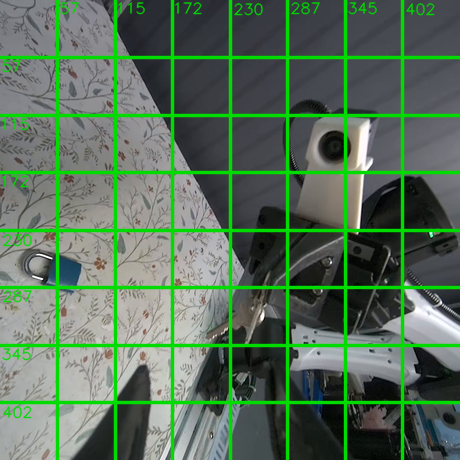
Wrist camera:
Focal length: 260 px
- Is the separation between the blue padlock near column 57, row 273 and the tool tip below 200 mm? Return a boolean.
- false
